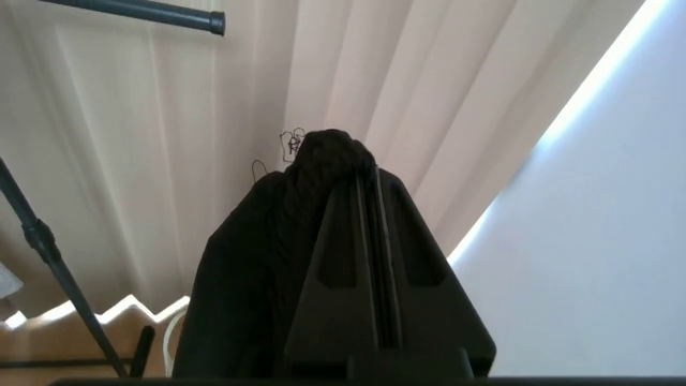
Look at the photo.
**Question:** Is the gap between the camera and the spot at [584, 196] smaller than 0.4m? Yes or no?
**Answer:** no

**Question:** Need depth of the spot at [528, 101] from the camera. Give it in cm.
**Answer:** Approximately 81.3cm.

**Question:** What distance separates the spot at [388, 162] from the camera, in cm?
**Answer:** About 90.1cm.

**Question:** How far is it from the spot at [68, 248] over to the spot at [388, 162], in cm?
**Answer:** I get 91.0cm.

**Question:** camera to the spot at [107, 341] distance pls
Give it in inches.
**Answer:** Roughly 33.8in.

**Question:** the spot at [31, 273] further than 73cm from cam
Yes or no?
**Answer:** yes

